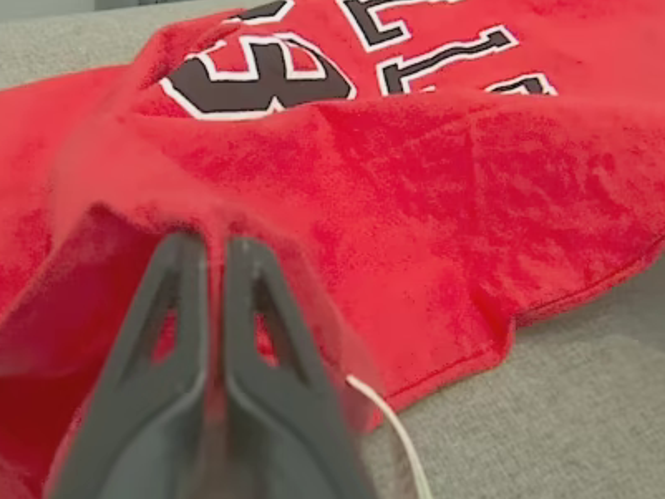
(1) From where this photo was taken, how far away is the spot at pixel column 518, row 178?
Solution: approx. 26.5 cm
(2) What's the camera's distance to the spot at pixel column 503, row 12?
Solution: approx. 33.5 cm
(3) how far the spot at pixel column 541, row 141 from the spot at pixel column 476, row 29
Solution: approx. 8.2 cm
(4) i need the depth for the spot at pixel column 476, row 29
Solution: approx. 32.5 cm
